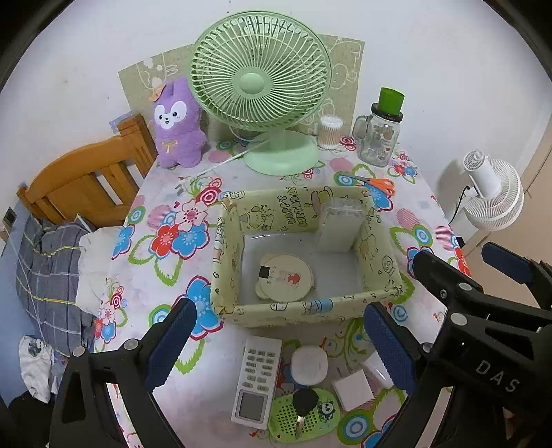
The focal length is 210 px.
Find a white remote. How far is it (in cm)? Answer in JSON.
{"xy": [257, 377], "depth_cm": 21.2}
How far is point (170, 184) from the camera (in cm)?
43.1
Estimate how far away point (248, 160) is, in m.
0.447
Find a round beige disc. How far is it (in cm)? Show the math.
Pixel: (286, 281)
Endpoints: (259, 272), (313, 284)
Span in the image = √((313 - 259)² + (284 - 272)²) = 55 px
Actual span ≈ 7.6 cm
Distance = focal length · actual span / span in the image = 210 · 7.6 / 55 = 29.0 cm
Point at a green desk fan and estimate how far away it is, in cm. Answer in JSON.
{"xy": [266, 86], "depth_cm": 23.3}
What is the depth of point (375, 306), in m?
0.101
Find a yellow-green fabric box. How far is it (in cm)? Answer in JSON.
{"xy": [307, 312], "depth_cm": 18.9}
